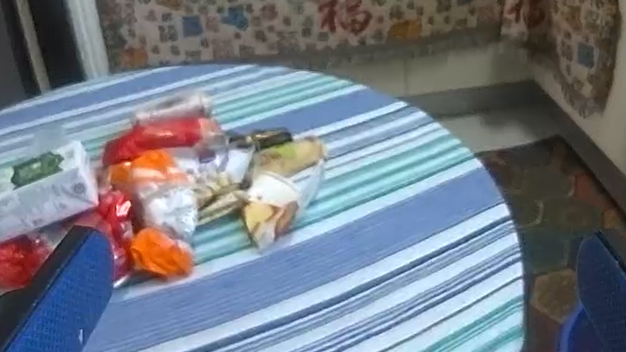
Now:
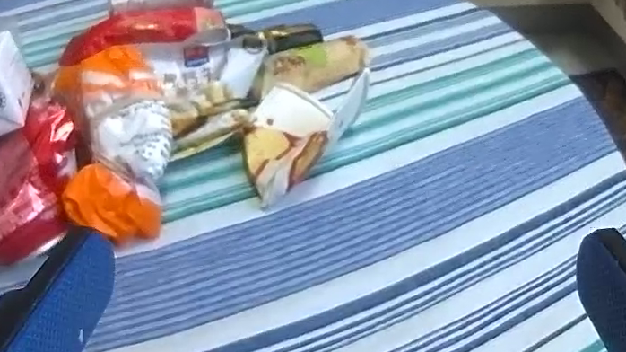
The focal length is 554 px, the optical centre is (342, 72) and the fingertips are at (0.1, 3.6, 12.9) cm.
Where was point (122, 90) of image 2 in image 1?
[163, 180]
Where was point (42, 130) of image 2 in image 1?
[110, 208]
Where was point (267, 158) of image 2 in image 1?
[259, 221]
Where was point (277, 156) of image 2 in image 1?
[266, 219]
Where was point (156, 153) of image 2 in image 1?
[189, 219]
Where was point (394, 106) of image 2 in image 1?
[343, 183]
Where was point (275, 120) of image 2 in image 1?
[263, 197]
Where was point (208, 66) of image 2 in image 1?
[215, 162]
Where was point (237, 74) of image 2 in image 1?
[235, 167]
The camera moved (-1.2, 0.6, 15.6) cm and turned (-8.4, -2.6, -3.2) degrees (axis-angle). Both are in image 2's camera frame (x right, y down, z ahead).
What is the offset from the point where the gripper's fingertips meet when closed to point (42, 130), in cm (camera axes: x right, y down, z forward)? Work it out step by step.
Same point in image 1: (110, 208)
Lens distortion: noticeable, but triangulation still works here
With the camera's turn undone = (110, 208) rotated by (8.4, 2.6, 3.2) degrees = (139, 111)
Disparity in x = 139 - 42 = 97 px
Pixels from centre = 139 - 342 = -203 px
Depth = (focal length × move right - pixels from centre × move ahead) / disparity = (554 × (-1.2) - (-203) × 15.6) / 97 = (-664.8 - (-3166.8)) / 97 = 2502 / 97 = 25.8 cm
Right of the camera ≈ -15.7 cm
Down from the camera ≈ 3.0 cm
From the fingertips = (right, down, depth) - fingertips = (-15.7, 3.0, 25.8) - (0.1, 3.6, 12.9) = (-15.8, -0.6, 12.9) cm
Between the fingers? no
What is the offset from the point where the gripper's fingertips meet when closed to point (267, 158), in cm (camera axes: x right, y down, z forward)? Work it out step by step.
Same point in image 1: (259, 221)
Lens distortion: too large to triangulate
Estimated depth ≈ 29.2 cm
Right of the camera = (x - centre x) × depth / focal length = (267 - 342) × 29.2 / 554 = -4.0 cm
Down from the camera = (y - centre y) × depth / focal length = (158 - 72) × 29.2 / 554 = 4.5 cm
From the fingertips = (right, down, depth) - fingertips = (-4.0, 4.5, 29.2) - (0.1, 3.6, 12.9) = (-4.1, 0.9, 16.3) cm
Between the fingers? no
